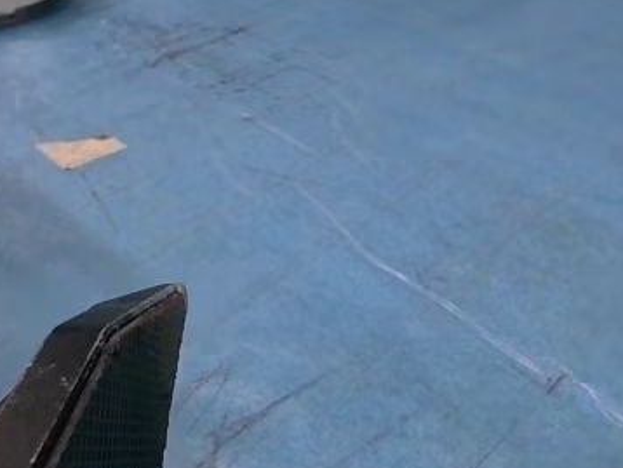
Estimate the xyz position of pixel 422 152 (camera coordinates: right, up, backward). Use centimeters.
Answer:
(4.0, 2.9, -24.5)

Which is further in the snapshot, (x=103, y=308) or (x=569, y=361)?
(x=569, y=361)

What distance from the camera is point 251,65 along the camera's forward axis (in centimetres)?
31.2

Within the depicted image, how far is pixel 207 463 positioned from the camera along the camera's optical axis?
0.502 feet

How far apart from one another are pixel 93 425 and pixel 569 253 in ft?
0.53

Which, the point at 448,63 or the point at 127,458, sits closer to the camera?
the point at 127,458

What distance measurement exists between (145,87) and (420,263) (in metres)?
0.16

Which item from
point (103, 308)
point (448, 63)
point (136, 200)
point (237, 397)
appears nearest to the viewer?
point (103, 308)

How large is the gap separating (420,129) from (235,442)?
0.14 m

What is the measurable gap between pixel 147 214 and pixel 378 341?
3.71 inches

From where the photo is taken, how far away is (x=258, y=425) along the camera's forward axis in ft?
0.52

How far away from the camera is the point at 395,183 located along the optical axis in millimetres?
232

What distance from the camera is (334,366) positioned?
172 millimetres

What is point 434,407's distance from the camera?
0.16 m

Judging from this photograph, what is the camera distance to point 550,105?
0.868 feet

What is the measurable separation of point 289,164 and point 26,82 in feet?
0.47

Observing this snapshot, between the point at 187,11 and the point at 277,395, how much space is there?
261 mm

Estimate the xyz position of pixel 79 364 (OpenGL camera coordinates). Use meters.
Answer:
(-0.025, -0.014, -0.075)

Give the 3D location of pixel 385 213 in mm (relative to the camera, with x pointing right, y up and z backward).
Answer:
(24, 6, -219)

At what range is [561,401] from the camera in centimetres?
15.7

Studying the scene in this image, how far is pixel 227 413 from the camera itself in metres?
0.16

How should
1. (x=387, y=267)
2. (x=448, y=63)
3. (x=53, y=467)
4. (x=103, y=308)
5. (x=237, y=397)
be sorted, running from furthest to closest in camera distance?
(x=448, y=63) > (x=387, y=267) > (x=237, y=397) > (x=103, y=308) > (x=53, y=467)

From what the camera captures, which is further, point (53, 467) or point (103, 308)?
point (103, 308)
